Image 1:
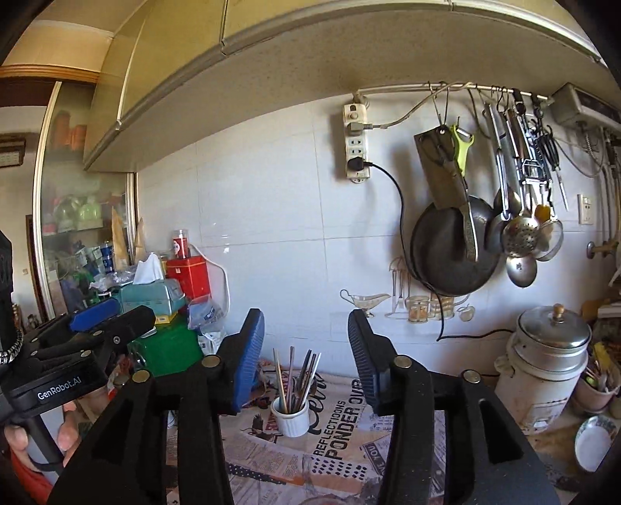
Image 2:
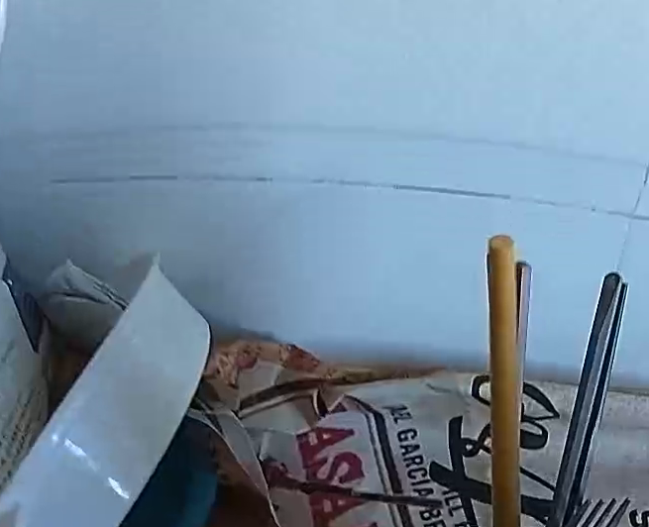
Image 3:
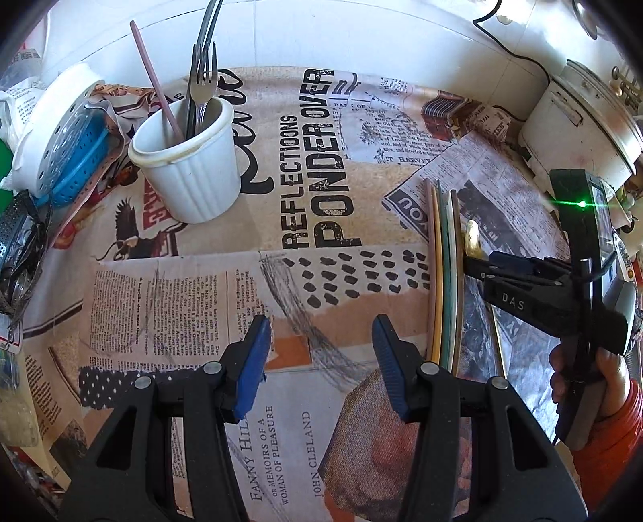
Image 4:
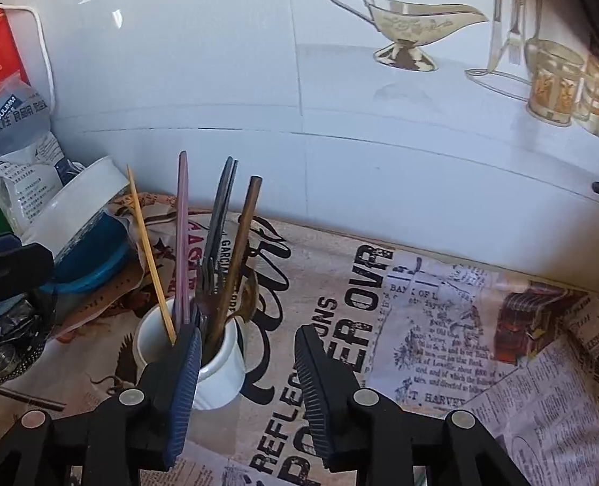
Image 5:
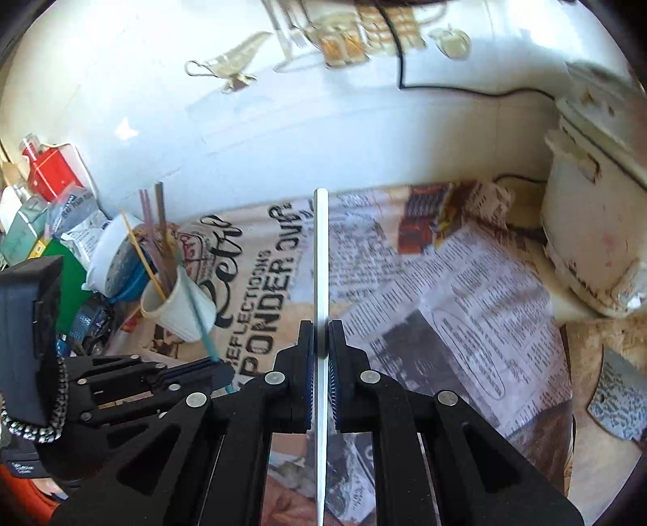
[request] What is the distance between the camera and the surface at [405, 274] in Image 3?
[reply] Around 8.4 in
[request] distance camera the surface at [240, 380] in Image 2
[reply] Around 13.1 in
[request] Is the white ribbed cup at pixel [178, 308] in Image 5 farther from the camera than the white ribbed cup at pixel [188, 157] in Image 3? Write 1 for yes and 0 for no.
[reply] 1
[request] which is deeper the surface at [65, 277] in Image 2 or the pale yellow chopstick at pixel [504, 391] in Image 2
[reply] The surface at [65, 277] in Image 2
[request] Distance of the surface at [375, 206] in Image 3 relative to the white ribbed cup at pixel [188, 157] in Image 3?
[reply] Around 7.0 in
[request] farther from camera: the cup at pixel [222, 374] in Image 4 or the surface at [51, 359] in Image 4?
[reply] The surface at [51, 359] in Image 4
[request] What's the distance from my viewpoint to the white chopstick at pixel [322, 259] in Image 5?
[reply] Around 5.2 in
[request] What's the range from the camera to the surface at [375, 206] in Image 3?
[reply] Around 9.5 in
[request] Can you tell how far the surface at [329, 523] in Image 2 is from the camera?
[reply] Around 13.3 in
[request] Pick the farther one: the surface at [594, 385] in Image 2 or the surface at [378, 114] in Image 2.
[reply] The surface at [378, 114] in Image 2
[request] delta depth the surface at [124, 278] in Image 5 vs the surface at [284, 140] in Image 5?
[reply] Around 3.4 in
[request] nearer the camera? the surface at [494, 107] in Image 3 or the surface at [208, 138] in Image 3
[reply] The surface at [208, 138] in Image 3
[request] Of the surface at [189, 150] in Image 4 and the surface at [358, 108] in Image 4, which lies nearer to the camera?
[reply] The surface at [358, 108] in Image 4
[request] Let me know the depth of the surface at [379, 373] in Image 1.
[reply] Around 2.8 in
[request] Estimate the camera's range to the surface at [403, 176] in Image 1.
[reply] Around 20.4 in
